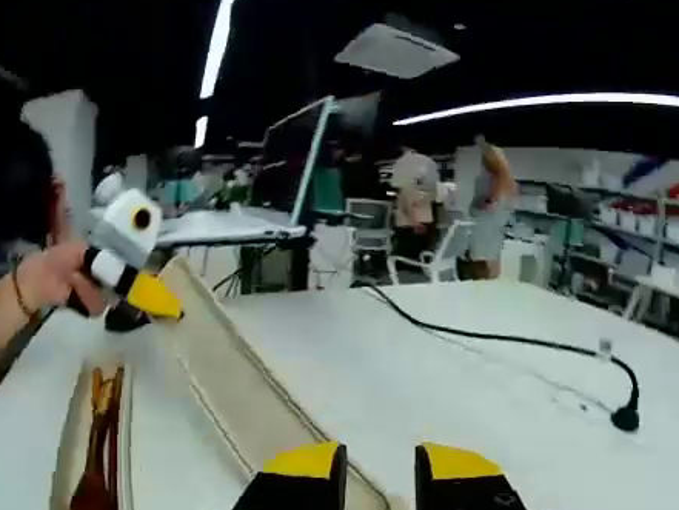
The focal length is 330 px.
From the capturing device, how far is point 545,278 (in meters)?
3.298

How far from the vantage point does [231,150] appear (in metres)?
5.422

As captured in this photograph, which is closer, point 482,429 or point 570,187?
point 482,429

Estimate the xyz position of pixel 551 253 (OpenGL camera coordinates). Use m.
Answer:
(2.644, 0.096, -3.444)

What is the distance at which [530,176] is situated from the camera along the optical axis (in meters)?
4.572

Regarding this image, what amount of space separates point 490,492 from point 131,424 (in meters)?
0.249

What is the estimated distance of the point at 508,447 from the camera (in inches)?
7.70

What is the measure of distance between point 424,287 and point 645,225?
444.4cm

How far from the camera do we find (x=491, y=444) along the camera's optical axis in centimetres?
20.2

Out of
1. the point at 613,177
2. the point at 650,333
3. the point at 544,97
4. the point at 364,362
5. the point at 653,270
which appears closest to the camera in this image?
the point at 364,362

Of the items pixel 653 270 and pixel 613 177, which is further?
pixel 613 177

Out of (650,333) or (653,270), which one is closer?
(650,333)

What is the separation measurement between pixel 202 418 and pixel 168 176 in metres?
3.872

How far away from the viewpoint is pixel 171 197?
3.502 m

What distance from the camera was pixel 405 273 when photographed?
2.215 metres

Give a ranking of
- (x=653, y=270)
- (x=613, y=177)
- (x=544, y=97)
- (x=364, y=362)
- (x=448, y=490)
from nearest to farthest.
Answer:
(x=448, y=490)
(x=364, y=362)
(x=653, y=270)
(x=544, y=97)
(x=613, y=177)

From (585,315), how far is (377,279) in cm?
200.5

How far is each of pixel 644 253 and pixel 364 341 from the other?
184.71 inches

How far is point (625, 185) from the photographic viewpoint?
10.444 ft

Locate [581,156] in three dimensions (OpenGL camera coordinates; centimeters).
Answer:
(359.8, 168.3, -380.0)

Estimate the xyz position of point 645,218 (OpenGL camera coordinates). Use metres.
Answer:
(4.029, 0.697, -2.873)

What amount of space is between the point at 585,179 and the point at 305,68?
418.2 cm

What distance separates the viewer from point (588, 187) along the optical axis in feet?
11.950
